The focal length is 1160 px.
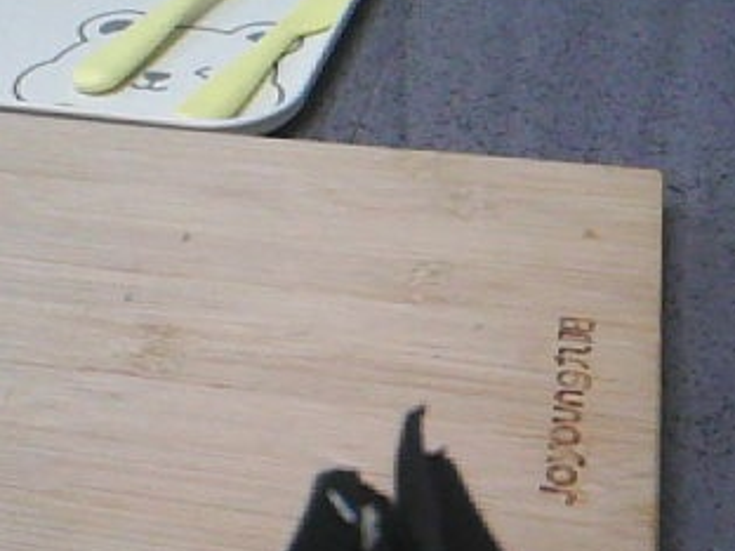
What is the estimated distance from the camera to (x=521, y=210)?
1.257 ft

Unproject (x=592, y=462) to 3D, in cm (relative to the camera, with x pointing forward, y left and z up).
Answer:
(29.7, -5.7, -4.7)

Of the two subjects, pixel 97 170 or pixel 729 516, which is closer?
pixel 729 516

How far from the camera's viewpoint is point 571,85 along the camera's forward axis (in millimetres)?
484

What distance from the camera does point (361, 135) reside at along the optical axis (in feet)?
1.493

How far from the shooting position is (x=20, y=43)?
51.6 cm

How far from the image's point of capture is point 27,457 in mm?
305

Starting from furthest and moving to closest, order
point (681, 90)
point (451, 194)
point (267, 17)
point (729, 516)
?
point (267, 17) → point (681, 90) → point (451, 194) → point (729, 516)

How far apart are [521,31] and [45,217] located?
24.3 cm

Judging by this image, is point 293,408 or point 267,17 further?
point 267,17

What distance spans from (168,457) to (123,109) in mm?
208

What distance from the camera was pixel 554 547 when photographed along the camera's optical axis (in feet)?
0.905

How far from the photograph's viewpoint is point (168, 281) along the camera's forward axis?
36.0 centimetres

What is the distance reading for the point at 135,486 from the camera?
11.63 inches

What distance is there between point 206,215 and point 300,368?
0.272 feet

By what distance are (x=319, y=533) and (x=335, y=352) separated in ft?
0.769

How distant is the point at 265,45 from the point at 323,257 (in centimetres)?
16.7

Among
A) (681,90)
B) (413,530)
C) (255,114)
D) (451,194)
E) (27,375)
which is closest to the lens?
(413,530)

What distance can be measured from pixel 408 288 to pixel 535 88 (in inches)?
6.47

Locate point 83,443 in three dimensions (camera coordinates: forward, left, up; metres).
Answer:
(0.308, 0.075, -0.044)

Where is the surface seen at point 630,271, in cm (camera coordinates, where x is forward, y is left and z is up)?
(35.6, -8.1, 0.1)

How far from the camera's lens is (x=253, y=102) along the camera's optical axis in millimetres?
464

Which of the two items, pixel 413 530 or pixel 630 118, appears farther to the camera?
pixel 630 118
